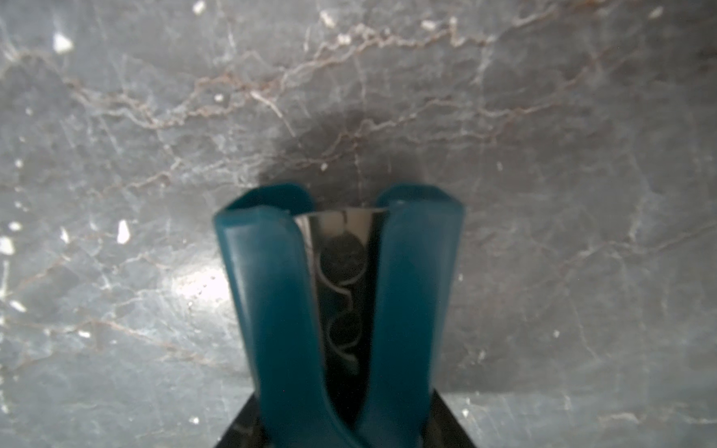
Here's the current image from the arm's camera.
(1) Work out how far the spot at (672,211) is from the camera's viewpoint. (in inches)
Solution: 3.1 inches or so.
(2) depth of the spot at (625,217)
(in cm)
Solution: Maybe 8.0 centimetres.
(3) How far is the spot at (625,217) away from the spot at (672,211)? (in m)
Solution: ~0.013 metres
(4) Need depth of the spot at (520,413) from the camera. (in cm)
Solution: The depth is 10.2 centimetres.
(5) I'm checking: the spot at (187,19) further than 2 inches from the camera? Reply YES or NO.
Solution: YES
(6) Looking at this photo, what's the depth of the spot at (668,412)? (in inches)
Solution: It's roughly 4.1 inches from the lens.
